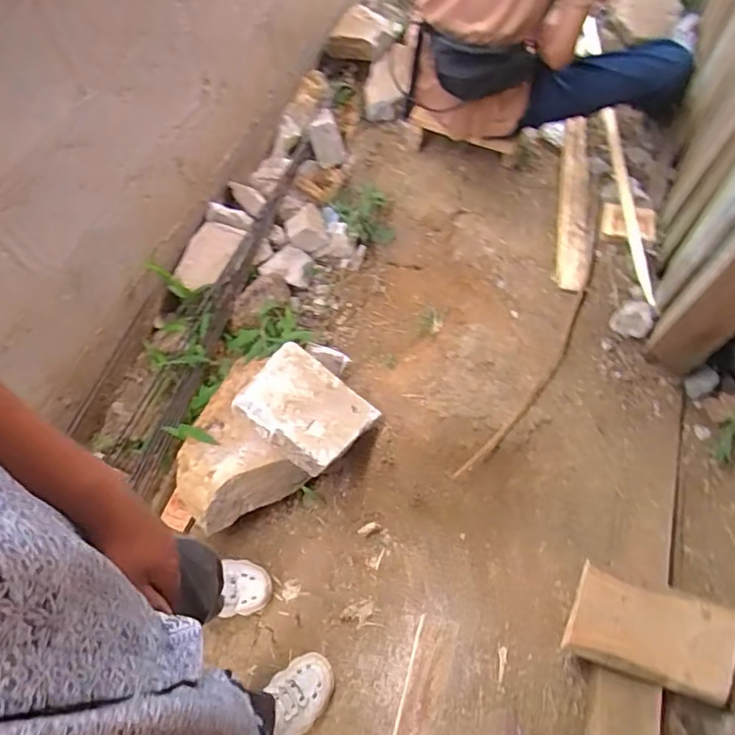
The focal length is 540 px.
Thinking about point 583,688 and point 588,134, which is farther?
point 588,134

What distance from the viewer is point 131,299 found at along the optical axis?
4.228 ft

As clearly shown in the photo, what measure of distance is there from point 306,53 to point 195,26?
0.538 metres

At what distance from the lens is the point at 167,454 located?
129.8 centimetres

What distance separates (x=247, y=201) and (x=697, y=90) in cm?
140.7

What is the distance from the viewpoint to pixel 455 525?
1.244 meters

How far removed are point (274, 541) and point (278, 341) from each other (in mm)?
479

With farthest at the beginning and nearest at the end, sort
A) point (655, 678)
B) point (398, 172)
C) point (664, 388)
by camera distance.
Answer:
point (398, 172), point (664, 388), point (655, 678)

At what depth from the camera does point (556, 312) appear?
1.392 metres

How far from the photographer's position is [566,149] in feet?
5.470

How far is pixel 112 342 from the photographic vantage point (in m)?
1.266

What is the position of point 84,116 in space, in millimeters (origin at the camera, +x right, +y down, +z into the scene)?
(-521, -462, 1003)

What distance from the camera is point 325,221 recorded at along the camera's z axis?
1.527m

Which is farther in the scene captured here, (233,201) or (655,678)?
(233,201)

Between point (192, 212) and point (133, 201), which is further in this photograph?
point (192, 212)

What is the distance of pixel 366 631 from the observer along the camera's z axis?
1.177 m

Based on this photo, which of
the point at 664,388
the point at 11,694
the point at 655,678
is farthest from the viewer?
the point at 664,388

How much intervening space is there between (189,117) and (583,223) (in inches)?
41.89

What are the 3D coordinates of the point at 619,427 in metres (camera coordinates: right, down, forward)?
(0.610, 0.146, 1.317)

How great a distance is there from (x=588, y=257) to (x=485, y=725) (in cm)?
115.3

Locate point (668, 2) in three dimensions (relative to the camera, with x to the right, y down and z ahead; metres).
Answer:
(1.017, -1.236, 1.841)

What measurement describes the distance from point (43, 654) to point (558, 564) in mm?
1173

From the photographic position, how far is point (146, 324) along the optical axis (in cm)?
141.1
